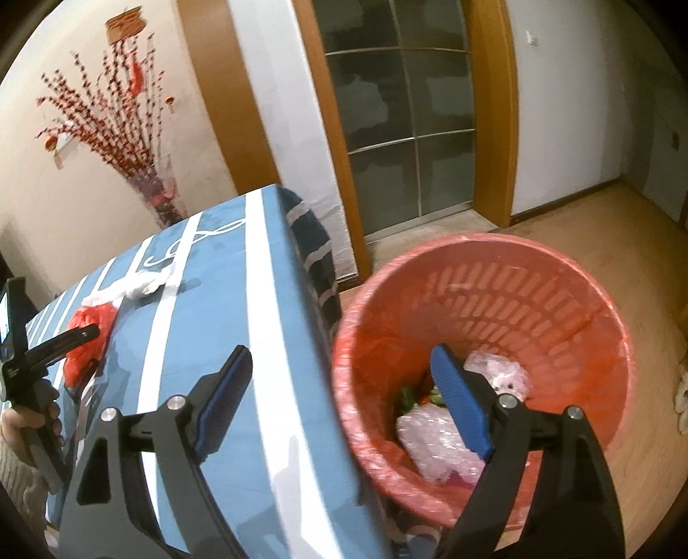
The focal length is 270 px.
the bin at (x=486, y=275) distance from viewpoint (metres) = 0.28
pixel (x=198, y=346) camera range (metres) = 0.21
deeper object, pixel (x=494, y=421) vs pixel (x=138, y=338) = pixel (x=138, y=338)
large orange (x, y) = No large orange visible
